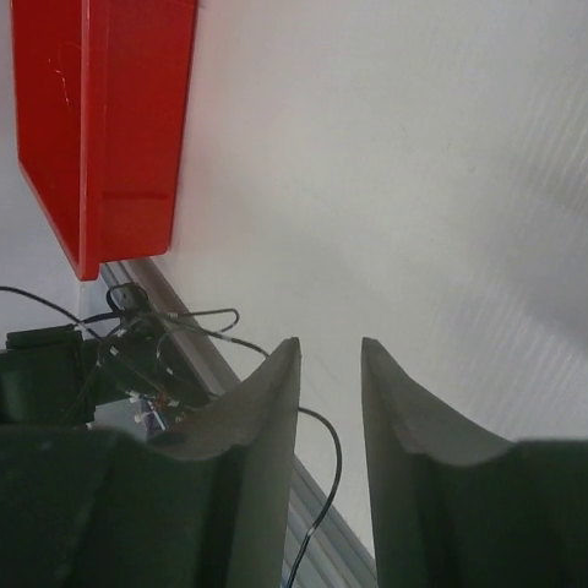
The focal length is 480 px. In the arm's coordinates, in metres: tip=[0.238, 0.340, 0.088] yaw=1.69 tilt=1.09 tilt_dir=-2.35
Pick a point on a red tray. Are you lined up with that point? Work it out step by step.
Red tray: at (101, 64)
Where the gripper would land, going straight down: (472, 327)
Error right in the image ≈ -0.236 m
Error up in the image ≈ 0.154 m
Image right, in the arm's axes = (cos(yaw), sin(yaw)) = (cos(1.69), sin(1.69)) = (-0.119, 0.993)
Image up, in the arm's axes = (-sin(yaw), cos(yaw)) = (-0.993, -0.119)
Move = error right × image right + error up × image up = -0.236 × (-0.119, 0.993) + 0.154 × (-0.993, -0.119) = (-0.125, -0.253) m
Goal = tip + move = (0.238, 0.340) + (-0.125, -0.253) = (0.113, 0.087) m
Distance to move = √((-0.125)² + (-0.253)²) = 0.282 m
Lined up (within 0.02 m)? 0.282 ≥ 0.02, so no
